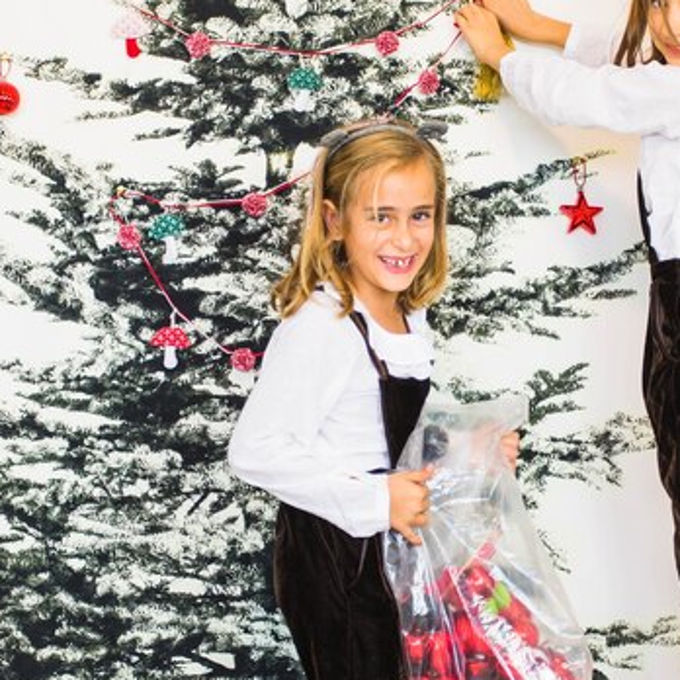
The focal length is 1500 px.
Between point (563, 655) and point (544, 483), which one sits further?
point (544, 483)

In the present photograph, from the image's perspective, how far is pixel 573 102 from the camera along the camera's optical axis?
2.21 metres

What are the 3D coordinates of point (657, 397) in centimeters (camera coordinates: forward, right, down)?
(216, 46, 8)

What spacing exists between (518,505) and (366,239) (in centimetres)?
45

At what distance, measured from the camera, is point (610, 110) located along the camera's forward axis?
216 cm

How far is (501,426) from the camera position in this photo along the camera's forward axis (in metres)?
2.21

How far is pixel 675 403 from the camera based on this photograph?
210 cm

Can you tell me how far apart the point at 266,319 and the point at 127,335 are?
0.23m

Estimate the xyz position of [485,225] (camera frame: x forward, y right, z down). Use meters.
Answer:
(2.44, 0.24, -0.19)

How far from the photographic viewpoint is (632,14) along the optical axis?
89.2 inches

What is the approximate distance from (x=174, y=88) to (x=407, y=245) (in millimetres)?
517

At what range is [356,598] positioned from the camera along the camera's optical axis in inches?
84.1

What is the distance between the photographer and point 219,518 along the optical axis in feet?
7.97

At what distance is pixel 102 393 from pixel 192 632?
1.36 feet

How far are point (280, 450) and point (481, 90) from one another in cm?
72

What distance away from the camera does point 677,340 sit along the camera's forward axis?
210cm

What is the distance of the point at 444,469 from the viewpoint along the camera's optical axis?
2165 mm

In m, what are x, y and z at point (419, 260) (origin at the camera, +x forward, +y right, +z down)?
(2.19, 0.12, -0.12)

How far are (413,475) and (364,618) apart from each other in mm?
214
